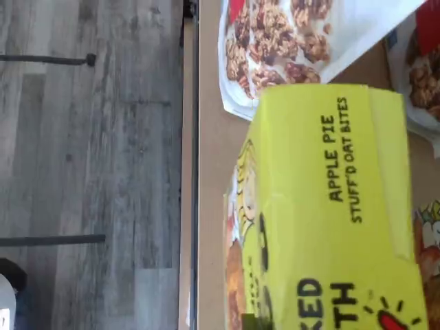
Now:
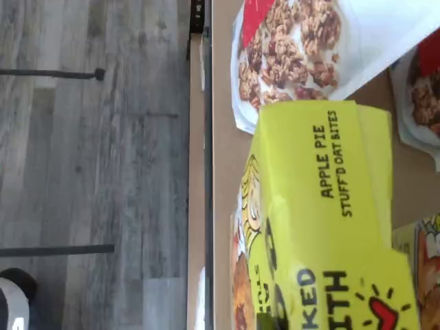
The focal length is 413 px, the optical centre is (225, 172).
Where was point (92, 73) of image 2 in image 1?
[83, 58]
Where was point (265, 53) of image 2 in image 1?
[253, 27]
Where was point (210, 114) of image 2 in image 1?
[196, 96]
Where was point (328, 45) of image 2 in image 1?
[320, 14]
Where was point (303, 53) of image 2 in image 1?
[293, 24]
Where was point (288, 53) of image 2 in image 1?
[277, 25]
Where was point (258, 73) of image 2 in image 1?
[245, 49]
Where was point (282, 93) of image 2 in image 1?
[271, 70]
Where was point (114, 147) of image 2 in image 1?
[105, 135]
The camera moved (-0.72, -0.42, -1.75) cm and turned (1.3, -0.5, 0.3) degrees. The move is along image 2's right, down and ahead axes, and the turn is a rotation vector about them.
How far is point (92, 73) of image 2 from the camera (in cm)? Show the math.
In image 1: (83, 58)
Lens distortion: small
Corrected for the turn = (83, 58) rotated by (-1.3, 0.5, -0.3) degrees = (87, 69)
Shift in x = 87 - 92 = -5 px, too small to triangulate
Depth by eye ≈ 112.1 cm
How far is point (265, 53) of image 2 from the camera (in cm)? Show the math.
In image 1: (253, 27)
Lens distortion: small
Corrected for the turn = (253, 27) rotated by (-1.3, 0.5, -0.3) degrees = (256, 37)
Shift in y = 37 - 53 = -16 px
Pixels from centre = 37 - 172 = -135 px
Depth = (focal length * move down - pixels from centre * move ahead) / shift = (413 * (-0.42) - (-135) * (-1.75)) / (-16) = (-173.46 - 236.25) / (-16) = -409.71 / (-16) = 25.6 cm
